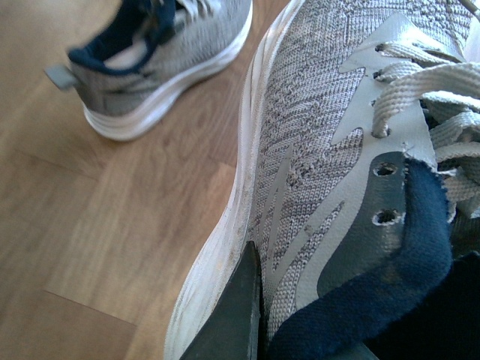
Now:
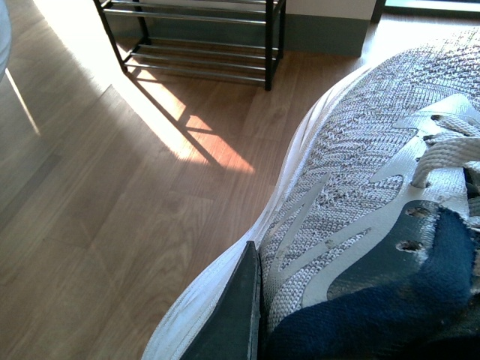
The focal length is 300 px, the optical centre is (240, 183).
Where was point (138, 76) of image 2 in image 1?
out of view
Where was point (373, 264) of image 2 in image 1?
on the gripper
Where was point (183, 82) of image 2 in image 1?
out of view
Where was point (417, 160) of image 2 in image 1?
moved
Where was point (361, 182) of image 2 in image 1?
moved
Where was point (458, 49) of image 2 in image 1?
out of view
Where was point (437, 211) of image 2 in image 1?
on the gripper
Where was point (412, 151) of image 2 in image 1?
moved
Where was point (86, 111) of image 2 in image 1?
out of view
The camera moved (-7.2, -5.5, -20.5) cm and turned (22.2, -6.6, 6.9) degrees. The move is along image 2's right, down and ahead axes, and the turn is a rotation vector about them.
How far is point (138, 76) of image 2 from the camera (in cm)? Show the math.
Match in image 1: out of view, so can't triangulate
Depth by eye ≈ 97.3 cm
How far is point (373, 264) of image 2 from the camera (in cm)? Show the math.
Match in image 1: it moves with the camera, so can't triangulate
Depth by eye ≈ 6.5 cm
